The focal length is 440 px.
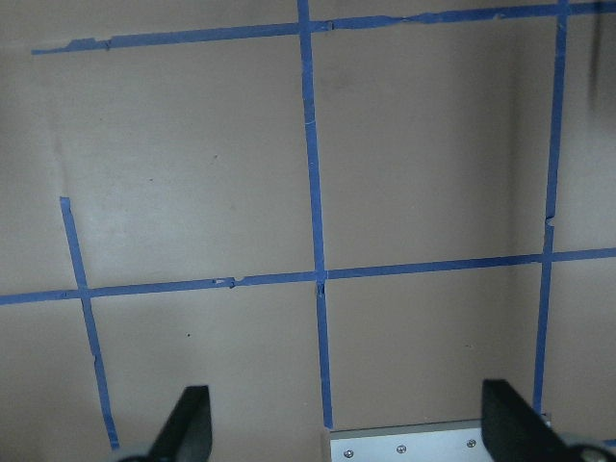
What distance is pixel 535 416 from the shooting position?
0.120 metres

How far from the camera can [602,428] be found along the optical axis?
0.519 m

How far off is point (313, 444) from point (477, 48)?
1.495 feet

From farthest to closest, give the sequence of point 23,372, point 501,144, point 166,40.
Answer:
1. point 23,372
2. point 501,144
3. point 166,40

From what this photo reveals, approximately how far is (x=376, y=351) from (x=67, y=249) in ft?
1.116

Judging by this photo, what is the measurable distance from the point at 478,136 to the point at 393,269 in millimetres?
157

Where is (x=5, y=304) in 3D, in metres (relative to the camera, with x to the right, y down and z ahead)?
(-0.322, 0.080, 0.463)

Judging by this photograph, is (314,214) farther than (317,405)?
No

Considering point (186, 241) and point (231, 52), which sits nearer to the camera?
point (231, 52)

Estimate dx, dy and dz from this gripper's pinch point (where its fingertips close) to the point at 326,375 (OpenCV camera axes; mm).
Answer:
(4, 103, 333)

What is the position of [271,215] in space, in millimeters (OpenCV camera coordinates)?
(-42, -13, 447)

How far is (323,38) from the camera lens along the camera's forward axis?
40.8 centimetres

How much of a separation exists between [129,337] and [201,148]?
21.8cm

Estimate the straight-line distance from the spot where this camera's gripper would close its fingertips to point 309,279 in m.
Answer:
0.305

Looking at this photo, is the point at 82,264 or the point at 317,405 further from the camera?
the point at 317,405

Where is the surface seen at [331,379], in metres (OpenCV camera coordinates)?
(0.020, 0.168, 0.494)

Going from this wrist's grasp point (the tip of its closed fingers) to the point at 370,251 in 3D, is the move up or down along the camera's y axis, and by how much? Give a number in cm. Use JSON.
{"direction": "up", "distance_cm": 3.6}

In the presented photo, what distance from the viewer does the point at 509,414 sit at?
0.124 meters

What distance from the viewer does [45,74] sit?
1.343ft

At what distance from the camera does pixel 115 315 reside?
469 millimetres

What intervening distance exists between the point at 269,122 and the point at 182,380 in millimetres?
295

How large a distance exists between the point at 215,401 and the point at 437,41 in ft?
1.439

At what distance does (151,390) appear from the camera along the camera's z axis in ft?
1.613

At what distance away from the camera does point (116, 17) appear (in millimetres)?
399

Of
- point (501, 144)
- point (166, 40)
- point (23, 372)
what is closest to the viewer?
point (166, 40)

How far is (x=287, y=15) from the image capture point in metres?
0.403

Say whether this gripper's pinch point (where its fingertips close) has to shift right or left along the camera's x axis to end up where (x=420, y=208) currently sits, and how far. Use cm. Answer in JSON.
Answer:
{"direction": "right", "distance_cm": 9.7}
